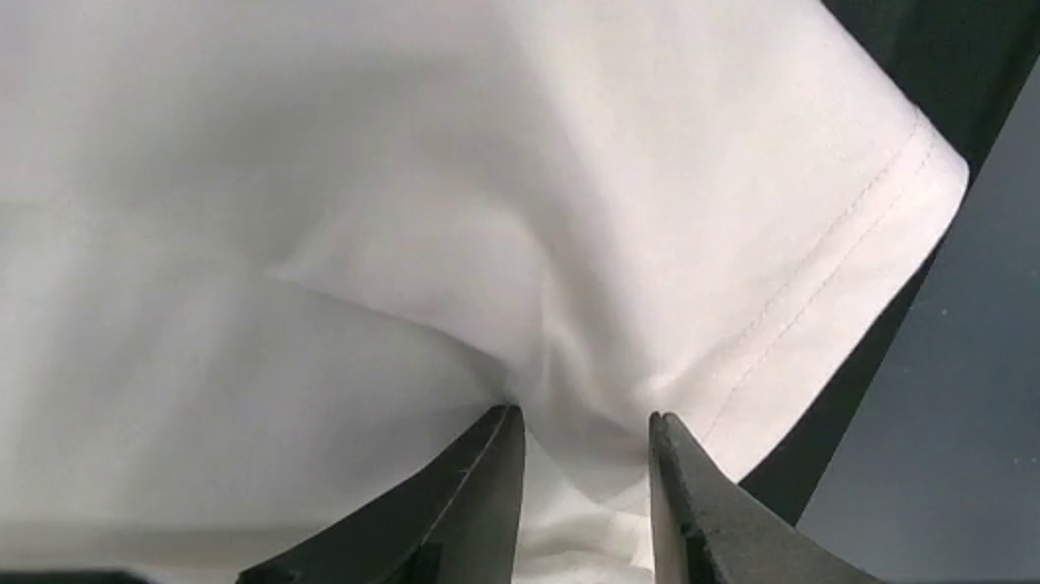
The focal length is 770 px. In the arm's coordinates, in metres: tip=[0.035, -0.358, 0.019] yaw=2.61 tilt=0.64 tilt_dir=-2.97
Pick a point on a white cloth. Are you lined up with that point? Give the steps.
White cloth: pixel (392, 124)
Spot straight below the gripper: (571, 410)
Error right in the image ≈ -0.027 m
Error up in the image ≈ 0.057 m
Image right, in the arm's axes = (cos(yaw), sin(yaw)) = (cos(2.61), sin(2.61)) = (-0.862, 0.507)
Image up, in the arm's axes = (-sin(yaw), cos(yaw)) = (-0.507, -0.862)
Move = error right × image right + error up × image up = -0.027 × (-0.862, 0.507) + 0.057 × (-0.507, -0.862) = (-0.006, -0.063) m
Goal = tip + move = (0.035, -0.358) + (-0.006, -0.063) = (0.029, -0.421) m
Distance to move = √((-0.006)² + (-0.063)²) = 0.063 m
Lined up (within 0.02 m)? 0.063 ≥ 0.02, so no
